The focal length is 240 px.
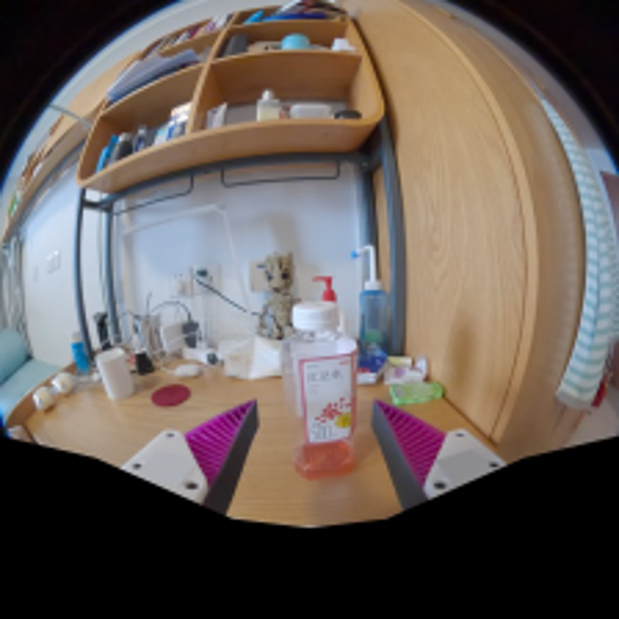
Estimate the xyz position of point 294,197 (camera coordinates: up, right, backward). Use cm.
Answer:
(31.4, -4.5, -63.4)

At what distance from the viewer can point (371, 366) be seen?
45.6cm

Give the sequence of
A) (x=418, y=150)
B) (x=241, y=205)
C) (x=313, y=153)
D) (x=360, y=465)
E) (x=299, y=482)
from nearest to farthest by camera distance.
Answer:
(x=299, y=482), (x=360, y=465), (x=418, y=150), (x=313, y=153), (x=241, y=205)

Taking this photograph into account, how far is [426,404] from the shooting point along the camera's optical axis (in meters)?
0.332

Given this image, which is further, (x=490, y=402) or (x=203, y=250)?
(x=203, y=250)

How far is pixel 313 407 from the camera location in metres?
0.196

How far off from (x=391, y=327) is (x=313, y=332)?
1.204ft

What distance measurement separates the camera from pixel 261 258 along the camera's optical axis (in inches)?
25.79

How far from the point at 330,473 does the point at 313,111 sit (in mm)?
585

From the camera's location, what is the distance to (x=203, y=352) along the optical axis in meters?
0.541

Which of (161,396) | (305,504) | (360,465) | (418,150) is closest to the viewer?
(305,504)

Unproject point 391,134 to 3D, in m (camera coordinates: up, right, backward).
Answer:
(0.393, 0.182, -0.415)

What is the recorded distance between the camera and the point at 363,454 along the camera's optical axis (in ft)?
0.826

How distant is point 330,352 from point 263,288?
46.8 cm

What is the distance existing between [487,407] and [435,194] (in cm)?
33.4

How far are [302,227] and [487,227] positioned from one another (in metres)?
0.506

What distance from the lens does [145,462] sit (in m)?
0.064

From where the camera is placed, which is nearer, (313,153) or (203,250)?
(313,153)

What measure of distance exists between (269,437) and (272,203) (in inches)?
23.02

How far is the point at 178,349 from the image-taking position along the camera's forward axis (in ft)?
1.868

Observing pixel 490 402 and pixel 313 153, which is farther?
pixel 313 153

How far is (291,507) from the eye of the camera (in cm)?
17.6

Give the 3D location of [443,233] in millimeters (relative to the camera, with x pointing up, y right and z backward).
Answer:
(119, 211, -329)
